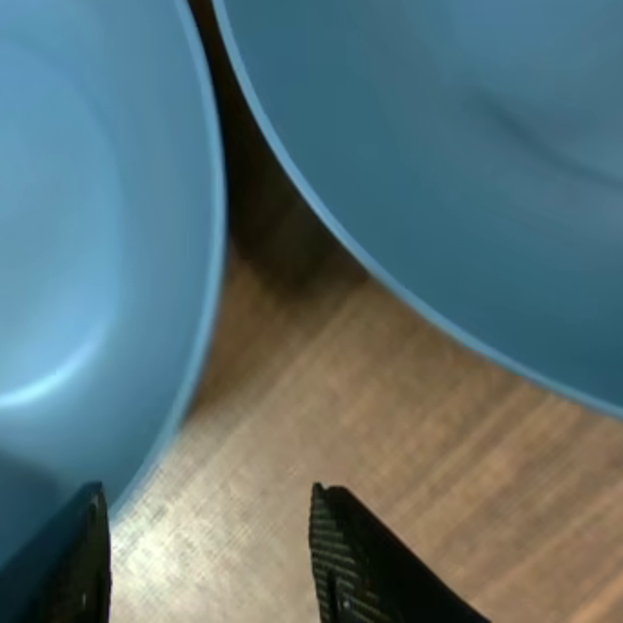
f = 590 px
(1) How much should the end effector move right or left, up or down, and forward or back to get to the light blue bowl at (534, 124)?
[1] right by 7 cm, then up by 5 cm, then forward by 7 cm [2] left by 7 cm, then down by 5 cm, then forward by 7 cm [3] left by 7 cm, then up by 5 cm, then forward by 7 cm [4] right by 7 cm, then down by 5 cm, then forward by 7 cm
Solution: 1
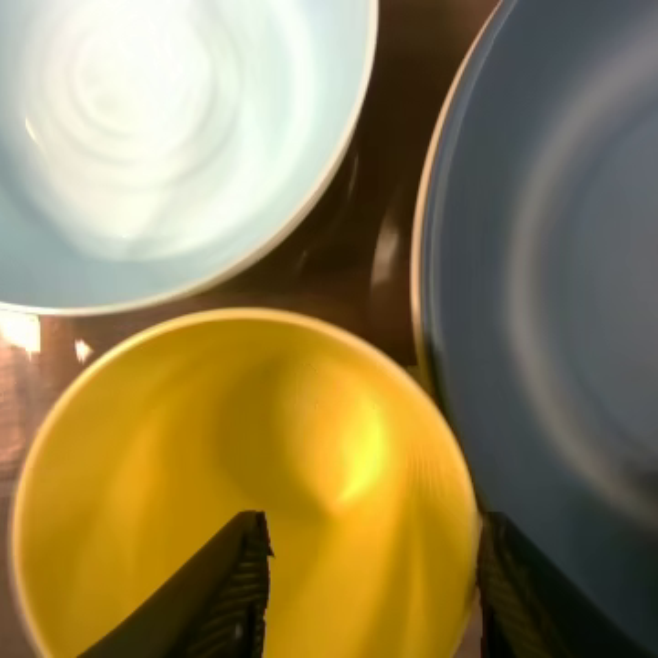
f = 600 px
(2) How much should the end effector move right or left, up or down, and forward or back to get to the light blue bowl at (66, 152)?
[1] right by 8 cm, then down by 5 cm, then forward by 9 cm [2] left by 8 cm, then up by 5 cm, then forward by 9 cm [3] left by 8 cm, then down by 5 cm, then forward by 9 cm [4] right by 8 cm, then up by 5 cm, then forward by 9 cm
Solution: 2
